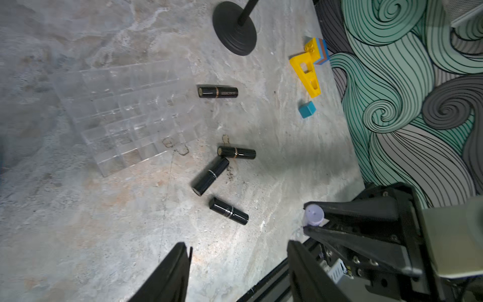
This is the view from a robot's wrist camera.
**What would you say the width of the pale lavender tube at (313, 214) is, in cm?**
2.1

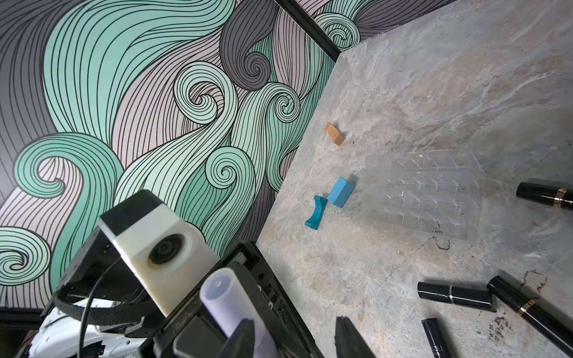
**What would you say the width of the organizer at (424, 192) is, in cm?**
11.8

